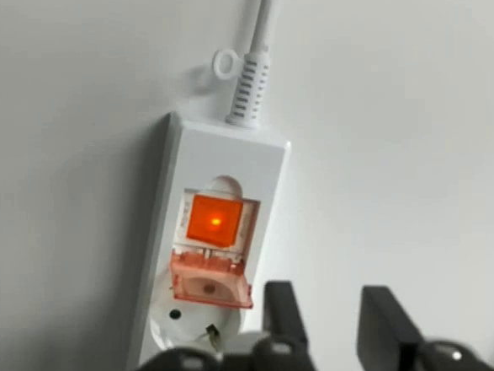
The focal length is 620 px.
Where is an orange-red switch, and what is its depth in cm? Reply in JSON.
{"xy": [214, 212], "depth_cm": 26.4}
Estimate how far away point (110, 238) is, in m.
0.295
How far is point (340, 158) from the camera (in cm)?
29.7
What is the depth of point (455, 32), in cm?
28.4
